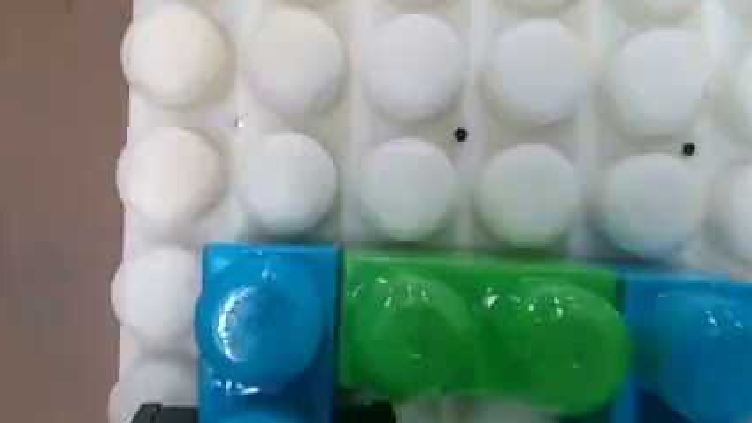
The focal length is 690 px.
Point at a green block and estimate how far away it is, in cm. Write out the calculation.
Location: (480, 330)
Edges: (338, 317), (631, 344)
Span in pixels = √((631 - 338)² + (344 - 317)²) = 294 px
Actual span ≈ 6.0 cm
Distance from the camera = focal length · actual span / span in pixels = 690 · 6.0 / 294 = 14.1 cm
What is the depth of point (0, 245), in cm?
22.1
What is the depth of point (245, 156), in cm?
18.1
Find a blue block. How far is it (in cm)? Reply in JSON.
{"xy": [253, 372], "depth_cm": 12.5}
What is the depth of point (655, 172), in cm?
17.2
